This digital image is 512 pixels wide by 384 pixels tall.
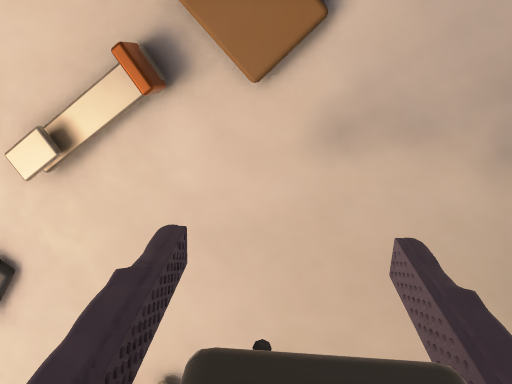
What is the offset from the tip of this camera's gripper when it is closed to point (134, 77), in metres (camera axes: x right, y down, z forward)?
(-0.073, -0.080, 0.041)

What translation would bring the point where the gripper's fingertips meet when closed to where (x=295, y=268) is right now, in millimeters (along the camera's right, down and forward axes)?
(11, 22, 83)

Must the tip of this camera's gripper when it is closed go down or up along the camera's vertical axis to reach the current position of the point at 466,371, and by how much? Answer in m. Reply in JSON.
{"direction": "down", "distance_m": 0.019}

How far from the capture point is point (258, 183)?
0.778ft

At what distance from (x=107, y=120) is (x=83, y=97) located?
18mm

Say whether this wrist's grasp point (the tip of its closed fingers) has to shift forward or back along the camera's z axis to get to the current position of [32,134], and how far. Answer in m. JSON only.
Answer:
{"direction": "forward", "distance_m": 0.062}

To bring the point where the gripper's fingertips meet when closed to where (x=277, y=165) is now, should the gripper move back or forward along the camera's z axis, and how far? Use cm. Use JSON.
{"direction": "forward", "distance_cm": 6.6}

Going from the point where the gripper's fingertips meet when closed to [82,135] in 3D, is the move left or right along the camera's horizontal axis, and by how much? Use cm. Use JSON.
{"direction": "left", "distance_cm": 11.1}

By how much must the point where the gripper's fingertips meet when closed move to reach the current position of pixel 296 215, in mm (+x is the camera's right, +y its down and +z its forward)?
(10, -10, 73)

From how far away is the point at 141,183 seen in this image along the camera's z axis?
0.249 metres

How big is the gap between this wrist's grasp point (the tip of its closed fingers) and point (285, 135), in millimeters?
81

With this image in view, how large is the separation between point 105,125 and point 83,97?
0.062 feet

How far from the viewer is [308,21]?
7.74 inches

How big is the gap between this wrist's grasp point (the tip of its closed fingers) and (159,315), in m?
0.059

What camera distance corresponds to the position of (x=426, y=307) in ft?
0.405

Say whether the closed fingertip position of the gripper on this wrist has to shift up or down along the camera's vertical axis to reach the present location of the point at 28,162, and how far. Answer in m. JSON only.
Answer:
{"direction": "up", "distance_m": 0.040}

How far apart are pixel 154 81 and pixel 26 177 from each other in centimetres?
9.6

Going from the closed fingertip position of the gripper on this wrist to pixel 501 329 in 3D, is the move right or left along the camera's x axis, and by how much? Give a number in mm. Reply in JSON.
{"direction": "right", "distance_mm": 50}

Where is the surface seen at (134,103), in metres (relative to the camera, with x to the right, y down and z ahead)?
(-0.066, -0.048, 0.228)

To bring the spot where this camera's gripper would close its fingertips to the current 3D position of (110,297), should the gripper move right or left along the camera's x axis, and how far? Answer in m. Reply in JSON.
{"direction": "left", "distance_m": 0.052}
